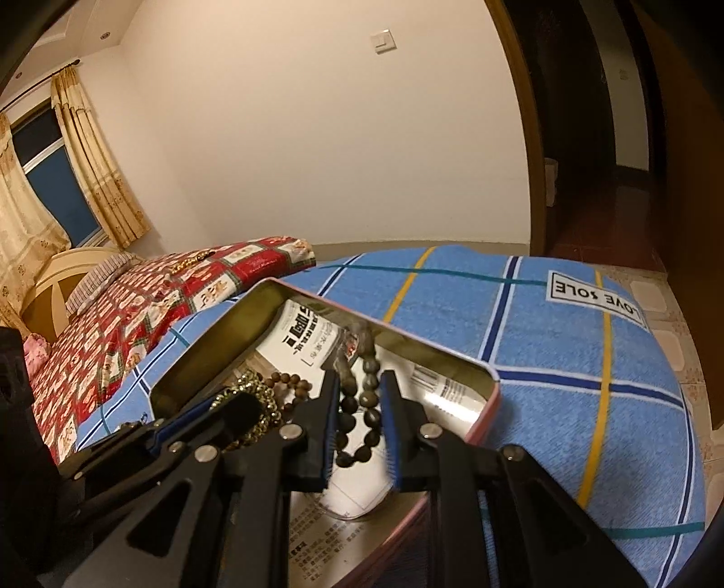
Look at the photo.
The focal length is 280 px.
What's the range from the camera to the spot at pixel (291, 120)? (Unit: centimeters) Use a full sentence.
The camera is separated from the spot at pixel (291, 120) by 108.6 centimeters.
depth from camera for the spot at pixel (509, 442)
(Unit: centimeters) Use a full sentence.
Looking through the camera, the spot at pixel (509, 442) is about 11.2 centimeters away.
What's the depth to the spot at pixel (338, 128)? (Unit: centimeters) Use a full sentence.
The spot at pixel (338, 128) appears at a camera distance of 104.1 centimeters.
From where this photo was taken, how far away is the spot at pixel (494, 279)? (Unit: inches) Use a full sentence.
The distance between the lens and the spot at pixel (494, 279) is 7.5 inches.
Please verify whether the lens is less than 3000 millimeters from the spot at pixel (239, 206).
Yes
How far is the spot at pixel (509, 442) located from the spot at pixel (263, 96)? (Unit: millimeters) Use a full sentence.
The spot at pixel (509, 442) and the spot at pixel (263, 96) sit about 1542 millimeters from each other.
